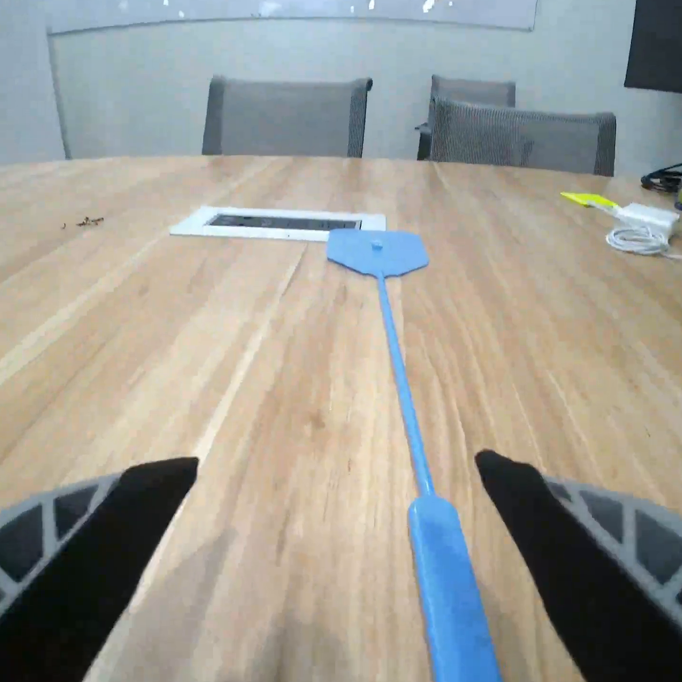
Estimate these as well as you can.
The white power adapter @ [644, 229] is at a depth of 553 millimetres.
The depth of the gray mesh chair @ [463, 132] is 1045 millimetres.
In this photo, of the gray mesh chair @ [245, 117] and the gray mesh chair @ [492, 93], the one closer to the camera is the gray mesh chair @ [245, 117].
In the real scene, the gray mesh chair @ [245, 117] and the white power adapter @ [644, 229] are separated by 1035 millimetres, point to point.
